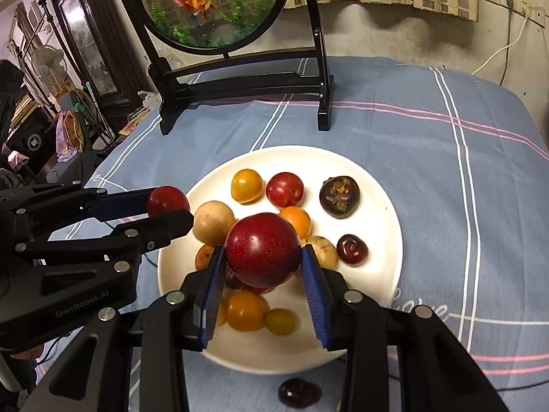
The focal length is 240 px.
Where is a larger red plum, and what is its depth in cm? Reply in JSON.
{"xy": [262, 247], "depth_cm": 10.3}
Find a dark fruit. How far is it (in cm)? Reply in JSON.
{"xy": [299, 392], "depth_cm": 14.3}
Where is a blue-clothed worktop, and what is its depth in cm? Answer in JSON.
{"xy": [464, 189], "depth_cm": 21.6}
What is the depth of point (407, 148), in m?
0.28
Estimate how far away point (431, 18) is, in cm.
55.3
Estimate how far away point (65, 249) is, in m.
0.07
